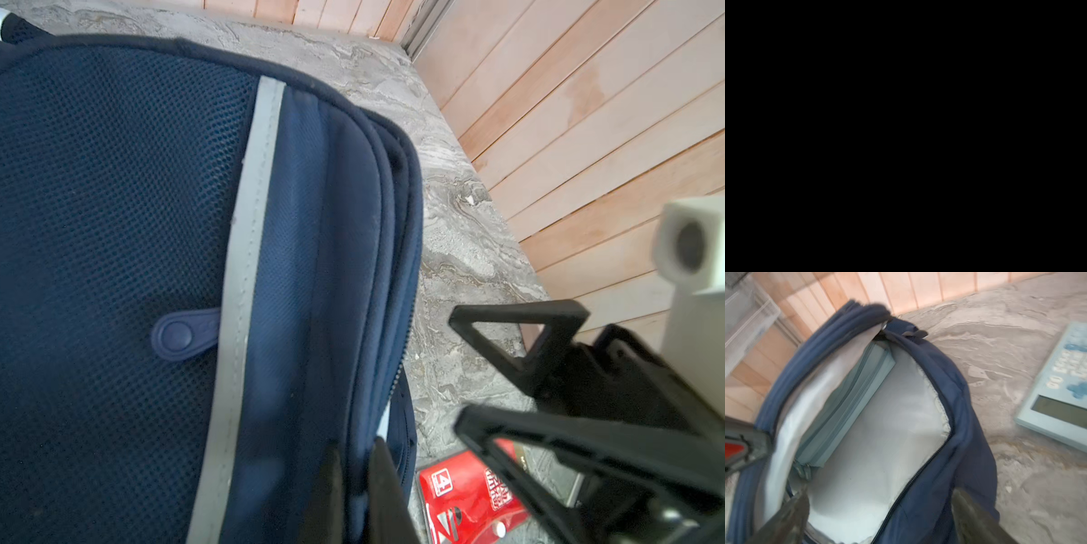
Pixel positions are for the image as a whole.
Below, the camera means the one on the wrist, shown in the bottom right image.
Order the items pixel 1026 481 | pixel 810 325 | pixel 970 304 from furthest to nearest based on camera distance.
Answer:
pixel 810 325 > pixel 970 304 > pixel 1026 481

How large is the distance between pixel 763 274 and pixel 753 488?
72.1cm

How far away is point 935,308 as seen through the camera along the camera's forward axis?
427 millimetres

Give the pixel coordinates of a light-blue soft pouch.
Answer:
(848, 398)

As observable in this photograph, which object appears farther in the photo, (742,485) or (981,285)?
(981,285)

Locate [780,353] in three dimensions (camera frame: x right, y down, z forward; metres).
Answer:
(-0.536, -0.214, 0.641)

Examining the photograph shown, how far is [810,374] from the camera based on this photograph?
4.33 inches

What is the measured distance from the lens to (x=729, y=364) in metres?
0.423

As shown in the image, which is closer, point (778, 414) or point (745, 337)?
point (778, 414)

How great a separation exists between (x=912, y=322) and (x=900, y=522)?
410 millimetres

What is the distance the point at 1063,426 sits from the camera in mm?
209

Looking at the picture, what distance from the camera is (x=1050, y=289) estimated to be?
0.332 meters

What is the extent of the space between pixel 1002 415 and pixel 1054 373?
7.6 centimetres

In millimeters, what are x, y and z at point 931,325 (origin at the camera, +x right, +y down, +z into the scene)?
(56, -179, 401)

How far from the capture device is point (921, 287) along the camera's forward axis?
0.449 m

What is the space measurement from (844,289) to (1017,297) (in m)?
0.443

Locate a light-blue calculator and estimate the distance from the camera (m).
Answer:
[1082,388], 0.221 m

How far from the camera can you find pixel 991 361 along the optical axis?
29.8 centimetres

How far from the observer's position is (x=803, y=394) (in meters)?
0.112
